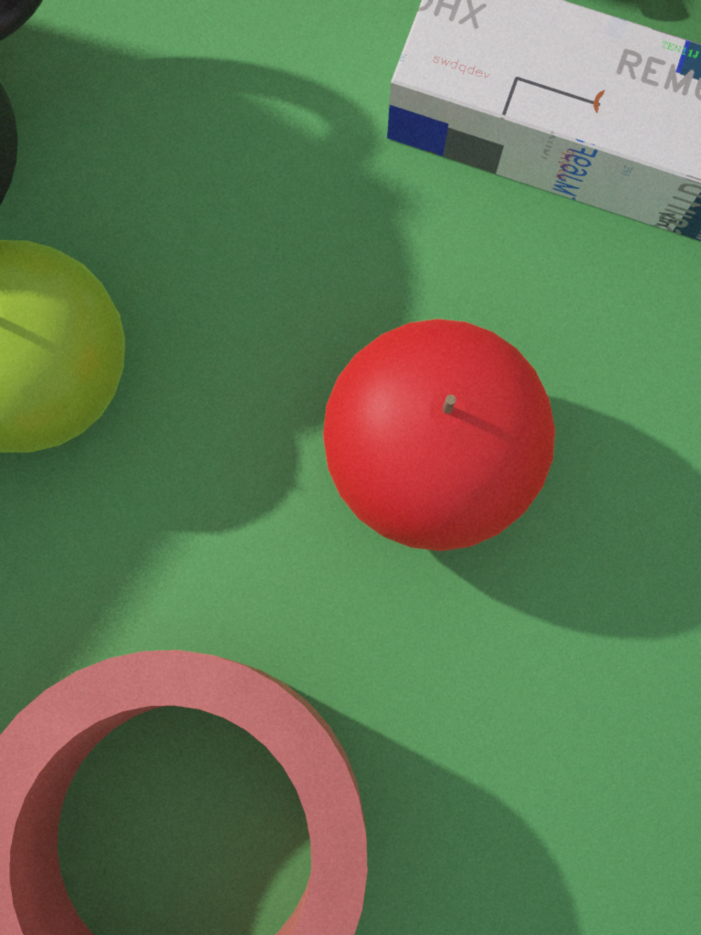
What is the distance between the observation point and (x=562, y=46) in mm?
341

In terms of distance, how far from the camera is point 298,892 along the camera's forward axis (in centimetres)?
32.8

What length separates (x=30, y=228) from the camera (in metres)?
0.368

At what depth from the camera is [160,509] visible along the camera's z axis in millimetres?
350

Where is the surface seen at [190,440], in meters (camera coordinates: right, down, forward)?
(-0.050, -0.008, 0.354)

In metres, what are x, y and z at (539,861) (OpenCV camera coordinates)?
(0.055, 0.115, 0.330)

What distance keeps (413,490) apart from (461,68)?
13.4cm

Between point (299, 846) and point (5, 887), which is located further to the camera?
point (299, 846)

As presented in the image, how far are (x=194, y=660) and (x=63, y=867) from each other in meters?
0.087

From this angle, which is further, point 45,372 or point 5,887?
point 45,372

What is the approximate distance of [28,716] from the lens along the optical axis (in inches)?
11.45

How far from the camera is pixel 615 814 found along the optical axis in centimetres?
33.3

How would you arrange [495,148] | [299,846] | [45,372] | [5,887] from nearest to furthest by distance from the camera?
[5,887], [45,372], [299,846], [495,148]

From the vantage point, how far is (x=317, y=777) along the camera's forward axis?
288mm

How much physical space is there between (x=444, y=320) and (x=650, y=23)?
0.149 metres

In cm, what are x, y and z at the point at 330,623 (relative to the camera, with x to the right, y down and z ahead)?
(-0.6, 4.7, 34.3)

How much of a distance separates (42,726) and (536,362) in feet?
0.604

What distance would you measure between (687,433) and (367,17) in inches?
6.92

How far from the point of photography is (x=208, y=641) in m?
0.342

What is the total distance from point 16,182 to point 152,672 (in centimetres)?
17.6

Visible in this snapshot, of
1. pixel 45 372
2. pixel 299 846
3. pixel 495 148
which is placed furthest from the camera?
pixel 495 148

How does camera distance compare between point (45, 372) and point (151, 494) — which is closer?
point (45, 372)

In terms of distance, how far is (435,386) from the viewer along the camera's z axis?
0.970 feet
